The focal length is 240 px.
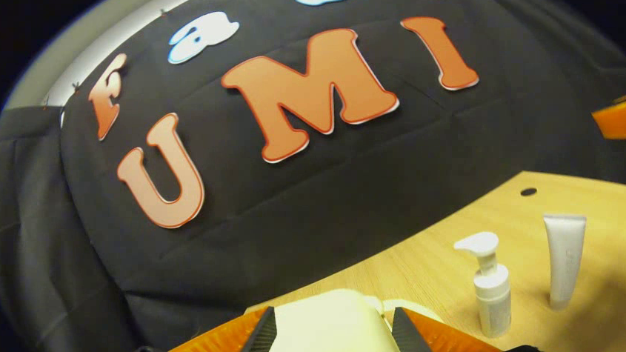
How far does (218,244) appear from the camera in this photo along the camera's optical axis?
2.163ft

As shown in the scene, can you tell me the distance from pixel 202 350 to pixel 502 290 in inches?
12.27

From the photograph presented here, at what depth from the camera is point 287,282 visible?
2.284ft

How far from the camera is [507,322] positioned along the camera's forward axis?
19.1 centimetres

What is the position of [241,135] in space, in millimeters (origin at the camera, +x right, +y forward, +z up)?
(-194, 625, 132)

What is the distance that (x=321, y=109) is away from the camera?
611mm

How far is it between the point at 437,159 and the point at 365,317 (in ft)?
1.833

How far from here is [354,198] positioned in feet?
2.143

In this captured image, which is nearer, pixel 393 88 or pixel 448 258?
pixel 448 258

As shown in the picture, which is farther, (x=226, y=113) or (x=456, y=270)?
(x=226, y=113)

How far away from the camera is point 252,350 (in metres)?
0.085

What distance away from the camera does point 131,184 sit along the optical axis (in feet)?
2.120

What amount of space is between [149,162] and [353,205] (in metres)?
0.664

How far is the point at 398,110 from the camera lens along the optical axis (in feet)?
2.058

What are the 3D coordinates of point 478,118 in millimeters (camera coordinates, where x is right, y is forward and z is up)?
(531, 629, 243)

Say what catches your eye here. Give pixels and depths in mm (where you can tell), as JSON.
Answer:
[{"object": "white pump bottle", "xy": [493, 300], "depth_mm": 193}, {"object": "white tube", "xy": [564, 259]}, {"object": "wooden table", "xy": [607, 204]}]

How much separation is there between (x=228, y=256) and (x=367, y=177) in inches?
19.50
